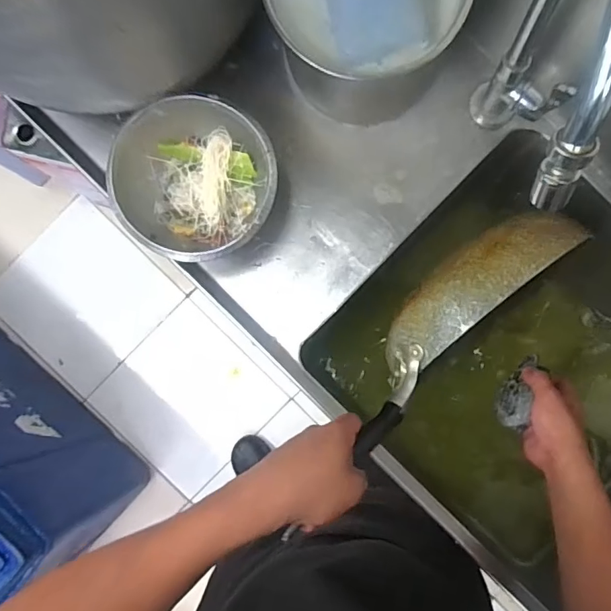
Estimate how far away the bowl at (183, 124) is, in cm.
46.2
